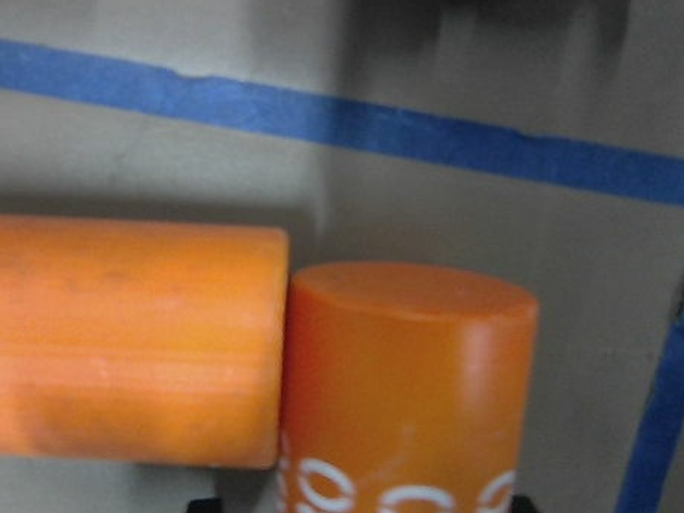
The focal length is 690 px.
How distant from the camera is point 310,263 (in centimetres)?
15.6

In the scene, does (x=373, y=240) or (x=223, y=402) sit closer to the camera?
(x=223, y=402)

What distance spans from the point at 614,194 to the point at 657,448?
63mm

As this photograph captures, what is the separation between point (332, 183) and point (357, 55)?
2.7cm

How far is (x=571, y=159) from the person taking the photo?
6.09 inches

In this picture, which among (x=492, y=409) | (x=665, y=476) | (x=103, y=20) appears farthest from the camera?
(x=665, y=476)

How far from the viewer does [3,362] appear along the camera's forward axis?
0.11 m

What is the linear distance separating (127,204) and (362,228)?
5.3 cm

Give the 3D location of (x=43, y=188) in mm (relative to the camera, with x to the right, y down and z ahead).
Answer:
(-66, -15, 150)

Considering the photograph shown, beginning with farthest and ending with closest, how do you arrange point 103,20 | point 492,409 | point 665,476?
point 665,476, point 103,20, point 492,409

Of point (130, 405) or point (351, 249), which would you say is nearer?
point (130, 405)

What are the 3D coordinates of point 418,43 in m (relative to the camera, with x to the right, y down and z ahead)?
(0.016, -0.045, 0.149)

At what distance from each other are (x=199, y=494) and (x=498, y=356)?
3.57 inches

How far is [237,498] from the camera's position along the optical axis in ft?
0.54

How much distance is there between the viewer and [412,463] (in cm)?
11.0

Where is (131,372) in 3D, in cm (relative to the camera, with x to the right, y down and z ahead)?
(-3.5, 2.0, 11.4)

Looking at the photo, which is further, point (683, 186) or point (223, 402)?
point (683, 186)

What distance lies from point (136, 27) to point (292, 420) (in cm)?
8.8

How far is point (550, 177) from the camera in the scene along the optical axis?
0.510 feet

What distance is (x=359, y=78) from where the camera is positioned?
149mm

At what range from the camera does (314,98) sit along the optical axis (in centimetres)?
15.0

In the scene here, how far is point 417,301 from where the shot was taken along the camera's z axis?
0.375 feet

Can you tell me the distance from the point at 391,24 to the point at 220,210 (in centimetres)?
5.4
